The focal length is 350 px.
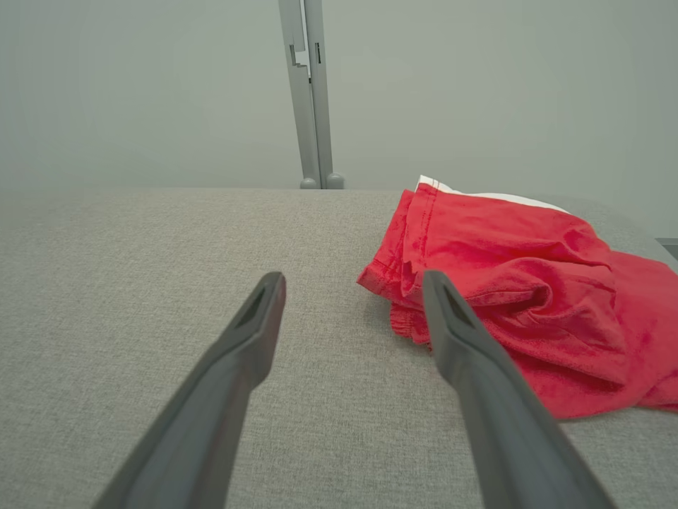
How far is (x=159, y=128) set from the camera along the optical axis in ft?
2.429

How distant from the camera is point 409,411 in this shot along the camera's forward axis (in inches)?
8.16

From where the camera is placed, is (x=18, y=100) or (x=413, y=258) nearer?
(x=413, y=258)

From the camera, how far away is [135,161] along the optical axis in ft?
2.610

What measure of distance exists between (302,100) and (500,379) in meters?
0.697

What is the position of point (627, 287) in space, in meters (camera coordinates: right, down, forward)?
(0.200, 0.023, 0.238)

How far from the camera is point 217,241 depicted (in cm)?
35.4

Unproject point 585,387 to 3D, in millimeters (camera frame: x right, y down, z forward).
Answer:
(140, 75, 195)

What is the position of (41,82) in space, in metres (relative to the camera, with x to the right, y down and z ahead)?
(-0.626, -0.362, 0.707)

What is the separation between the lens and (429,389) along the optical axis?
0.708 ft

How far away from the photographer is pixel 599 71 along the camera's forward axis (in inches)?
23.33

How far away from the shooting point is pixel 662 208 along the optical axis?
73.2 centimetres

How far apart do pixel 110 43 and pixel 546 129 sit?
854 millimetres

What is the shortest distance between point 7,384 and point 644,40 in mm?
926

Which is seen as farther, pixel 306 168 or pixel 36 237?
pixel 306 168

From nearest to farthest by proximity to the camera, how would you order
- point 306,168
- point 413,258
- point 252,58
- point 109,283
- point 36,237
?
1. point 413,258
2. point 109,283
3. point 36,237
4. point 252,58
5. point 306,168

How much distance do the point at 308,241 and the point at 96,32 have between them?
66.4cm

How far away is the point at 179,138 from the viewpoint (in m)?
0.749

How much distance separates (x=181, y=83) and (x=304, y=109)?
248mm

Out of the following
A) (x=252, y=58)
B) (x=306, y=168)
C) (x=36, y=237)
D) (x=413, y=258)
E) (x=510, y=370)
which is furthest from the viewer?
(x=306, y=168)

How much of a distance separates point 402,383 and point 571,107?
669 mm

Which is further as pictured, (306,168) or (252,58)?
(306,168)

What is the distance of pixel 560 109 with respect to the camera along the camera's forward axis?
2.093 ft
